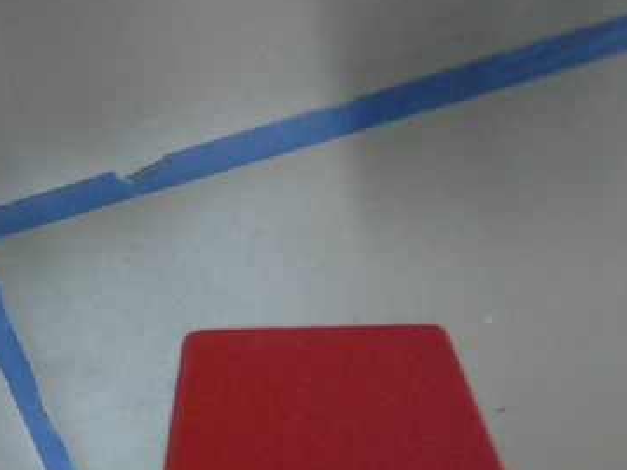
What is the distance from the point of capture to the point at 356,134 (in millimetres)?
244

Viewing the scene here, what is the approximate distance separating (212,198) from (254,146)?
0.069 feet

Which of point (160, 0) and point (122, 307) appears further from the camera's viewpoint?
point (122, 307)

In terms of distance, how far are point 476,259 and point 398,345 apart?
0.120 m

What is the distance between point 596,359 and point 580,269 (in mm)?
33

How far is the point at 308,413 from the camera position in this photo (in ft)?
0.414

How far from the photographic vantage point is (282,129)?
244 millimetres

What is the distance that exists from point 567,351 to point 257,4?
147mm

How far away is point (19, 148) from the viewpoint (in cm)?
24.4

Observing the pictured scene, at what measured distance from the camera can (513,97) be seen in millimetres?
242

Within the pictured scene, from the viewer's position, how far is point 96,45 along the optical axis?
23.5cm

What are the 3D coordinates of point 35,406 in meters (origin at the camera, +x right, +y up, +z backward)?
(-0.096, -0.060, -0.272)

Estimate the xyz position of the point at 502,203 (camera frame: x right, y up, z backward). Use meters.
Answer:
(0.058, 0.009, -0.252)

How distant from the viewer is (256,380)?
13.4 centimetres

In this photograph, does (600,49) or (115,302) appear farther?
(115,302)

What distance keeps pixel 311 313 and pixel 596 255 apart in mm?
91

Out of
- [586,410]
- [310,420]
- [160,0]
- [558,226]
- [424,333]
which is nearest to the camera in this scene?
[310,420]

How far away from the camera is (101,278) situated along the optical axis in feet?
0.846

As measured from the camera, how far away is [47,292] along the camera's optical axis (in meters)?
0.259

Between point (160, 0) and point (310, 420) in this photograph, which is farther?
point (160, 0)

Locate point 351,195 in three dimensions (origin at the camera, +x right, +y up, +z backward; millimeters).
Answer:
(12, 12, -250)

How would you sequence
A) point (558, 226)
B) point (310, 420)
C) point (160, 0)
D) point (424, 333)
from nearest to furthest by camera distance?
1. point (310, 420)
2. point (424, 333)
3. point (160, 0)
4. point (558, 226)

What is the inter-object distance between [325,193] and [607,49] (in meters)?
0.090
